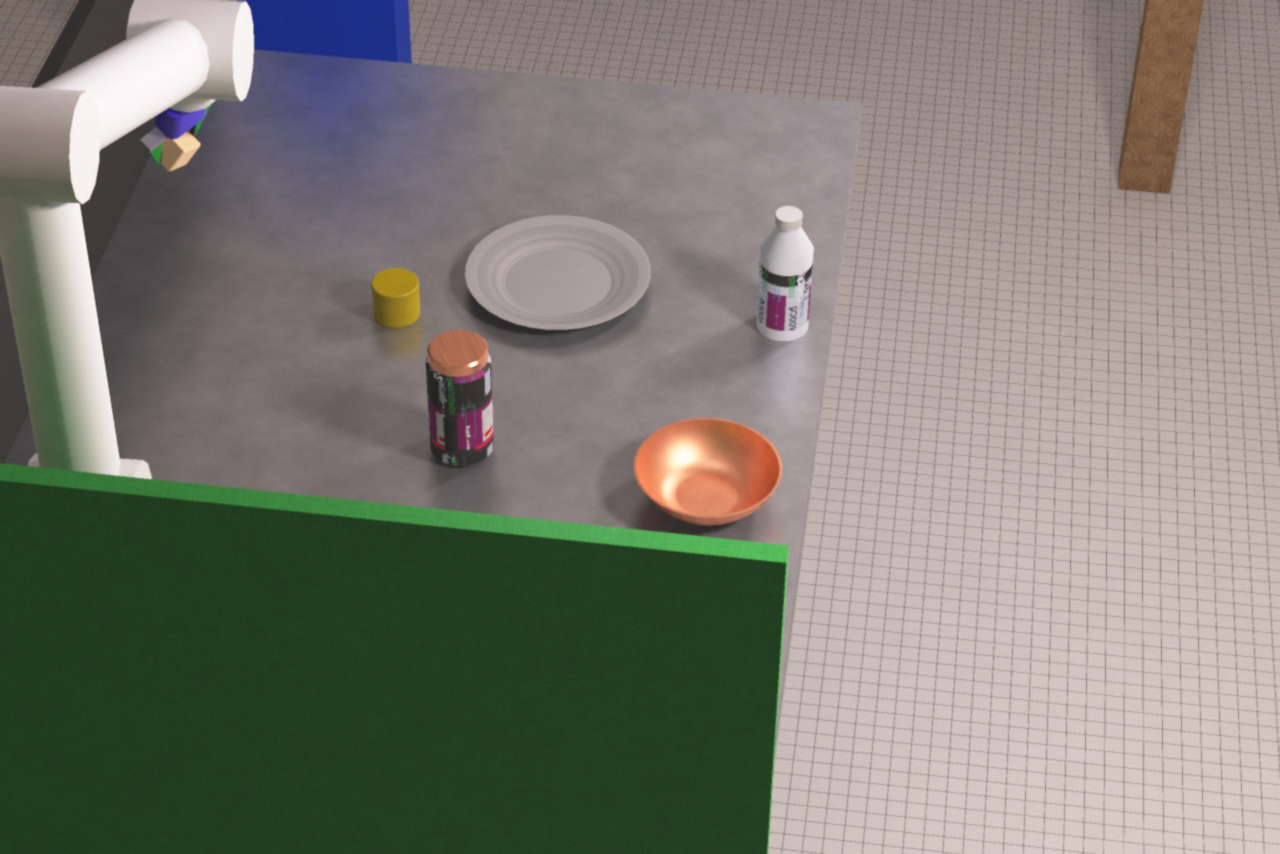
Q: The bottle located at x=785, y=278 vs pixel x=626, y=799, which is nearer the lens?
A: pixel x=626, y=799
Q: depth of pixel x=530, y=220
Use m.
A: 3.20m
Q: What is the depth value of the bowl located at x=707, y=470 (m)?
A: 2.89m
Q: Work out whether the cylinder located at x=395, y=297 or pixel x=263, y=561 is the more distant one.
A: the cylinder located at x=395, y=297
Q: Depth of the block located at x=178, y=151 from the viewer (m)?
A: 2.80m
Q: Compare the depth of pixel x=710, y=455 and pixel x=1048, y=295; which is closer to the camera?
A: pixel x=710, y=455
